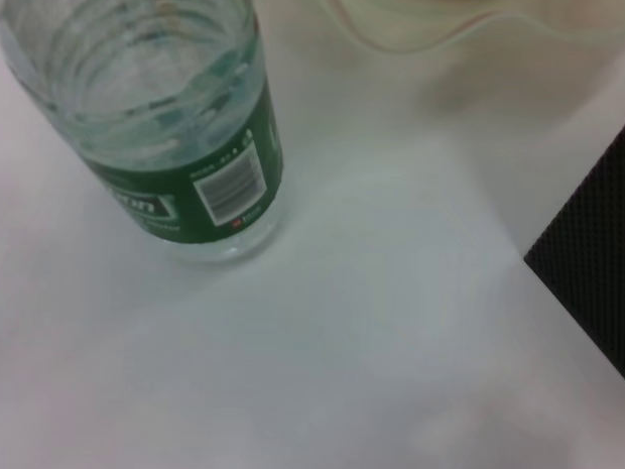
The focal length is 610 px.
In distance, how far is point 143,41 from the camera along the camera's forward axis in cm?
13.3

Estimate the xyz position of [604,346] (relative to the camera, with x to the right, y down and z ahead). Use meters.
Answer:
(0.100, 0.038, 0.211)

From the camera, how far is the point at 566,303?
8.55 inches

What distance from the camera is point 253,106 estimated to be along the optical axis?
0.538 feet

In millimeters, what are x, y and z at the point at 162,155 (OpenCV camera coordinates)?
(-38, -20, 155)

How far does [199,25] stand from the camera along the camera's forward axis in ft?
0.45

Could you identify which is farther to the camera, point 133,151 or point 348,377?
point 348,377

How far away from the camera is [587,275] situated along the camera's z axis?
197 millimetres

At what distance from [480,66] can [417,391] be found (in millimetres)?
141

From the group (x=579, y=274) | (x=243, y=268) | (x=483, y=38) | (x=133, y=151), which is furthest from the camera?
(x=483, y=38)

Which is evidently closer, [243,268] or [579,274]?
[579,274]

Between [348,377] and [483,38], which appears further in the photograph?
[483,38]

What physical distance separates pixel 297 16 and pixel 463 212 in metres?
0.12

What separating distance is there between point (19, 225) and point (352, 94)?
14.5cm

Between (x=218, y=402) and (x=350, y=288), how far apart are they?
0.204 ft

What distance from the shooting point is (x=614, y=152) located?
0.15m

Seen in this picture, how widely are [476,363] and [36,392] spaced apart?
0.15 meters

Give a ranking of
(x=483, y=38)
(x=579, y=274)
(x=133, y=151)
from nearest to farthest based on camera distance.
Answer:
(x=133, y=151) < (x=579, y=274) < (x=483, y=38)

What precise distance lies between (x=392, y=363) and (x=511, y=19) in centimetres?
16.2

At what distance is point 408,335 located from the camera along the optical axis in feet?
0.72

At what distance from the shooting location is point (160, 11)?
0.432ft

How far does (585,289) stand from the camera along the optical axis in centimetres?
20.2

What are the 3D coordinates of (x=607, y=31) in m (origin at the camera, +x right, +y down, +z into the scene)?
(0.127, -0.088, 0.266)
